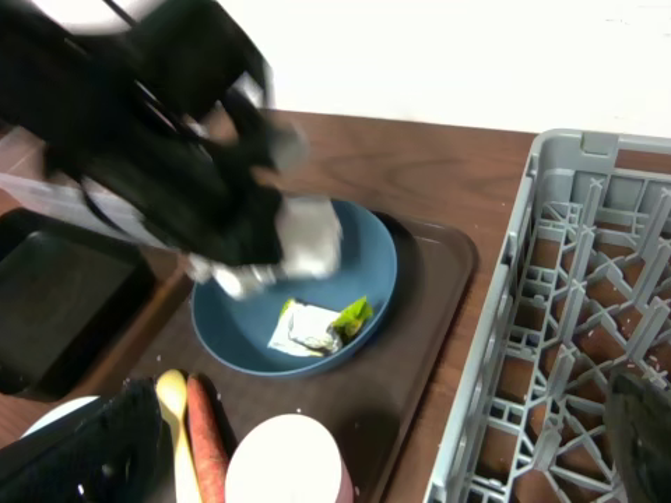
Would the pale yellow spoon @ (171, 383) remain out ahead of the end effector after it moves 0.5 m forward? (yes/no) No
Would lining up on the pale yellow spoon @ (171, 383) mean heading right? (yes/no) No
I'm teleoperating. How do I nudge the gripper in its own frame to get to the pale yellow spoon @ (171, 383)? Left 0.194 m / down 0.223 m / forward 0.264 m
